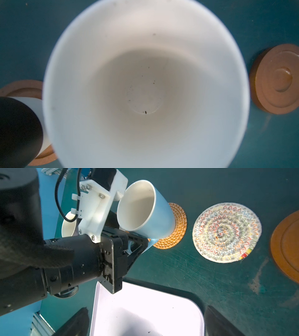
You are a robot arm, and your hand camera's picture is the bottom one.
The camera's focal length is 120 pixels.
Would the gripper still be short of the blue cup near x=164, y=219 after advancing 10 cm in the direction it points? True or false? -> True
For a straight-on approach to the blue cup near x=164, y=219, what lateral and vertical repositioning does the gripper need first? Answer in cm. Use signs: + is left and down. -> (-3.6, -2.9)
